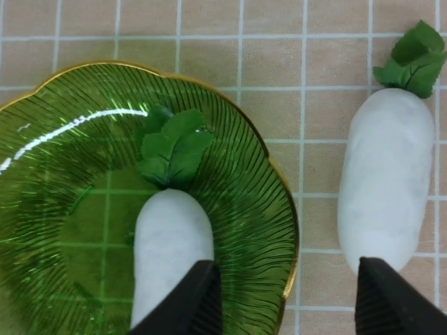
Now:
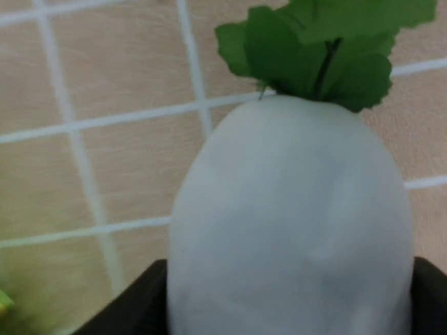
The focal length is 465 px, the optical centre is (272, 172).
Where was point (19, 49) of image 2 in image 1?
[288, 50]
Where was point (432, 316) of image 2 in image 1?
on the gripper
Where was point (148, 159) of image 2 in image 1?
[337, 109]
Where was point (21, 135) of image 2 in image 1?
[277, 88]
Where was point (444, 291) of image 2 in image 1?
on the gripper
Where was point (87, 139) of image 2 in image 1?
[309, 95]
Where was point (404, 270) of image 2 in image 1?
on the gripper
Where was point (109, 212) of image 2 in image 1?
[311, 132]
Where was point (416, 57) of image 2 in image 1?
out of view
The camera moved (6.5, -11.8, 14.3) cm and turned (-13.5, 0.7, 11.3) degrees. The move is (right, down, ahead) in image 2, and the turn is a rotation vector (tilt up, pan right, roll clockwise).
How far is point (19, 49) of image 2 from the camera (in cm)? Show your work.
Same point in image 1: (288, 50)
Lens distortion: small
Corrected for the turn = (288, 50) rotated by (13.5, -0.7, -11.3) degrees = (246, -77)
Shift in x = 246 - 19 = 227 px
Pixels from centre = 246 - 272 = -26 px
Depth = (focal length · move right - pixels from centre · move ahead) / shift = (465 · 6.5 - (-26) · 14.3) / 227 = (3022.5 - (-371.8)) / 227 = 3394.3 / 227 = 15.0 cm
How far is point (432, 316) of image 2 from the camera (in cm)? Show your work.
Same point in image 1: it moves with the camera, so can't triangulate
Estimated depth ≈ 9.4 cm
